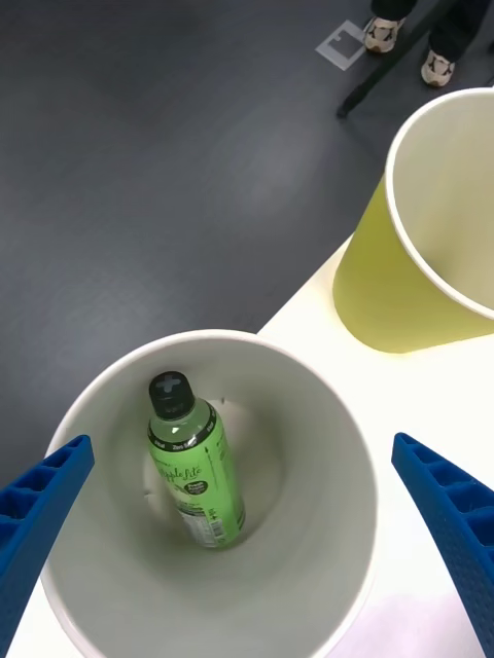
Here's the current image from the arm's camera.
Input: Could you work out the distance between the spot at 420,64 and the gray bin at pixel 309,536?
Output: Approximately 203.4 cm
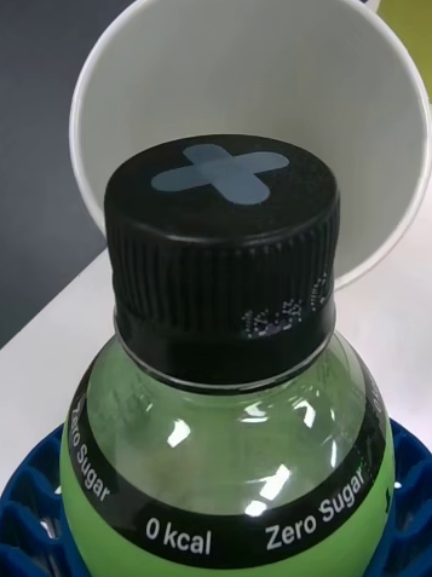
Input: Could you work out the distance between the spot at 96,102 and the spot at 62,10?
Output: Approximately 131.5 cm
